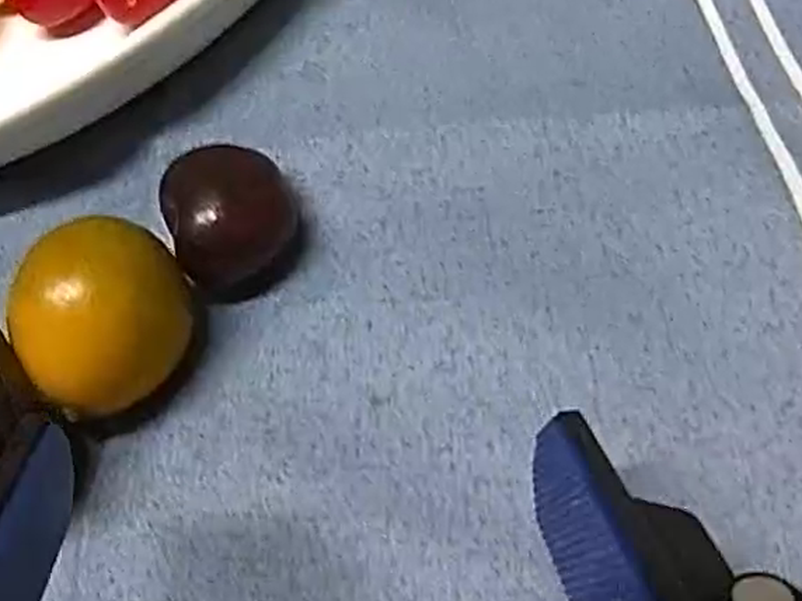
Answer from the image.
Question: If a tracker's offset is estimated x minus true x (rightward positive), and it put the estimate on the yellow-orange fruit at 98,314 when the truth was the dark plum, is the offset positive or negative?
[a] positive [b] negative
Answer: b

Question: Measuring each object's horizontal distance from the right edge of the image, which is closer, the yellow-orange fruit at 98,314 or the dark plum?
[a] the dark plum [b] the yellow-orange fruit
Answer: a

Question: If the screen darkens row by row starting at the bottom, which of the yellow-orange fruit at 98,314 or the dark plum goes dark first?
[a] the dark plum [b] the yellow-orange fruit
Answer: b

